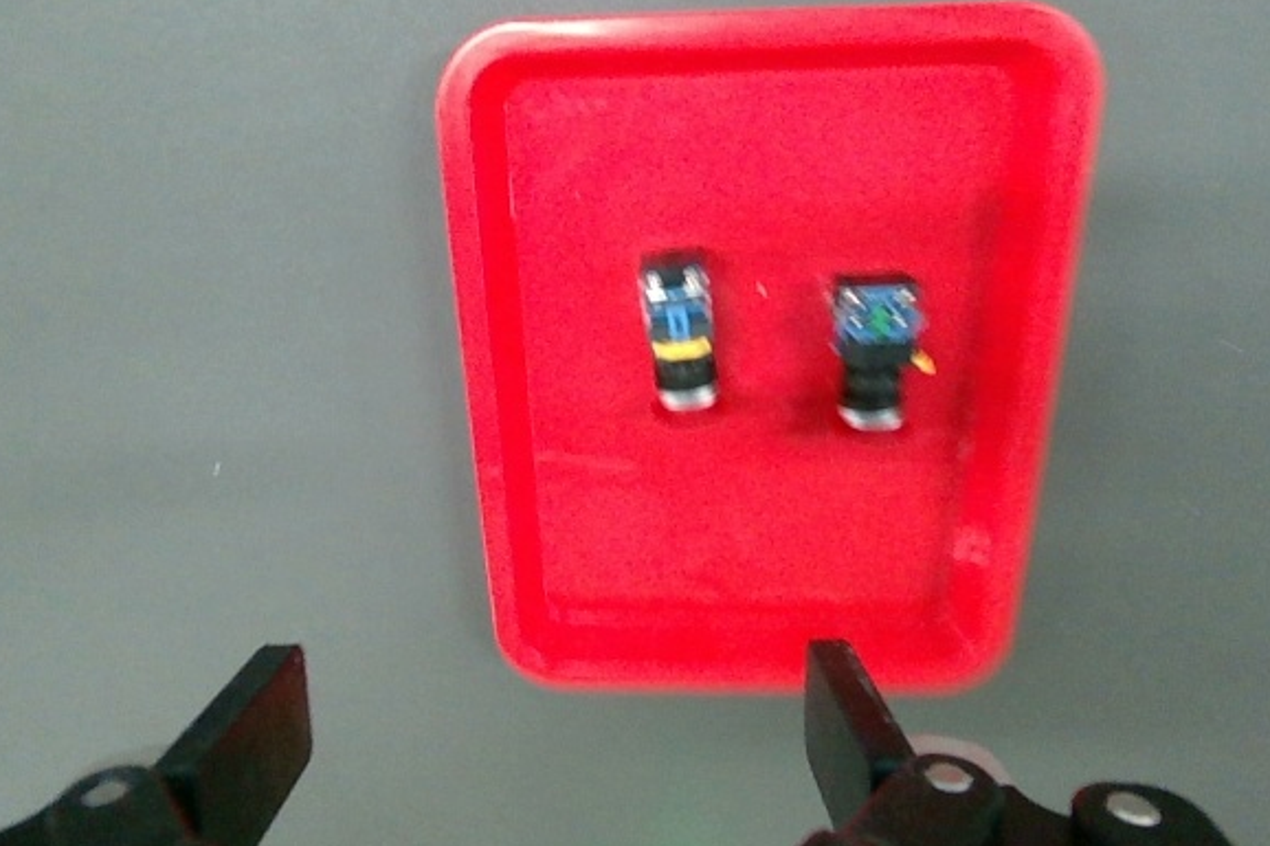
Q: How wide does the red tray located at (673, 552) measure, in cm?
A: About 26.5 centimetres, judging by the image.
